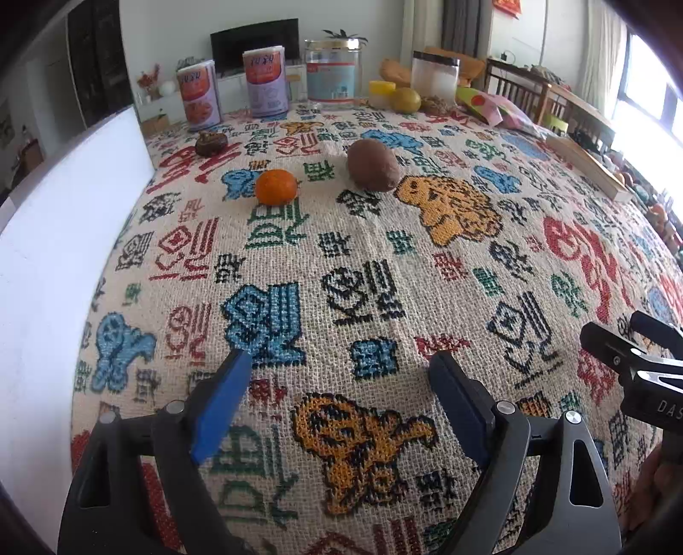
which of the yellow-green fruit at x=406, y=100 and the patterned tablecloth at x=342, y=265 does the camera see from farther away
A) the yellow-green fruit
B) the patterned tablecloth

A)

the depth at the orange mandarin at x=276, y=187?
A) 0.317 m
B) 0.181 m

B)

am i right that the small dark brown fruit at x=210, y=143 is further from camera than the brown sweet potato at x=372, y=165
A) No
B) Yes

B)

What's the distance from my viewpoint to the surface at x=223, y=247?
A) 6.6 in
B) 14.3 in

A)

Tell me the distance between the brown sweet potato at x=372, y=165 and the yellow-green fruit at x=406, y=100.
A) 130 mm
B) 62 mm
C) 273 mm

C)

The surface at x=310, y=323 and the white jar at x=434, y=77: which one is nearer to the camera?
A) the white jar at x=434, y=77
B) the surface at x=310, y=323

B)

